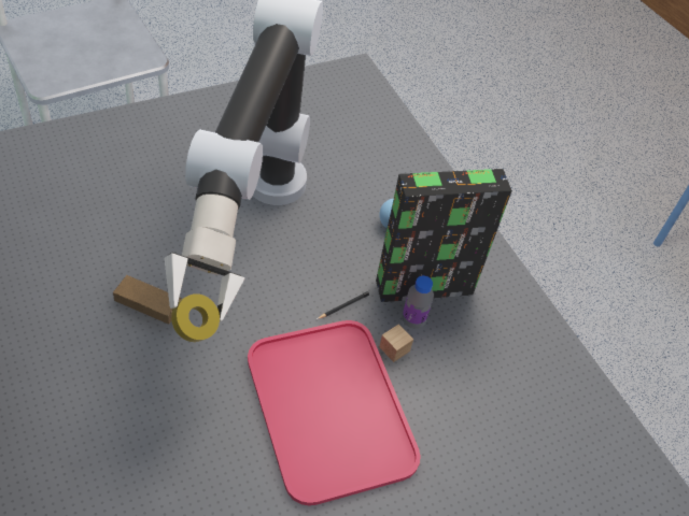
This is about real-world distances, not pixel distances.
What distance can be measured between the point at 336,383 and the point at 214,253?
0.34 meters

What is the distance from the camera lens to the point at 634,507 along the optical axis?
1352 mm

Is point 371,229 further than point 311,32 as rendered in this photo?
Yes

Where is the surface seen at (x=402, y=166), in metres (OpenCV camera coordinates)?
(0.126, -0.202, 1.804)

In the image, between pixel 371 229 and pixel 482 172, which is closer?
pixel 482 172

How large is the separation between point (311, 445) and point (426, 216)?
42.7 centimetres

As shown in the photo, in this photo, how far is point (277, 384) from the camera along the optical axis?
4.678ft

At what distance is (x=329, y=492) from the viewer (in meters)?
1.31

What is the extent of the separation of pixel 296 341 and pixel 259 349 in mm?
68

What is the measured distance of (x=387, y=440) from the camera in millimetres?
1380

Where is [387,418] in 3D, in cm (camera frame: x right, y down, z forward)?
(7.3, 27.5, 140.6)

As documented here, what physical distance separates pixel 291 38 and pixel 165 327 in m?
0.56

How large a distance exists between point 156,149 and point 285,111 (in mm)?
368

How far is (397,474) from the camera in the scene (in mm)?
1343

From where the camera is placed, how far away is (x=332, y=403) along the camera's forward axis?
1413 mm

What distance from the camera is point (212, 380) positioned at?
4.664ft

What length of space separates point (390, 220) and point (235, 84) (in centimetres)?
67.0

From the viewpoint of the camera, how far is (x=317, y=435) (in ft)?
4.50

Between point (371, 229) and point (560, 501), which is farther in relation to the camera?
point (371, 229)

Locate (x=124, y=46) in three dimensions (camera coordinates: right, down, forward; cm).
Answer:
(-69.9, -67.1, 261.0)

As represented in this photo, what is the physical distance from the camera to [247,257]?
1.60 m
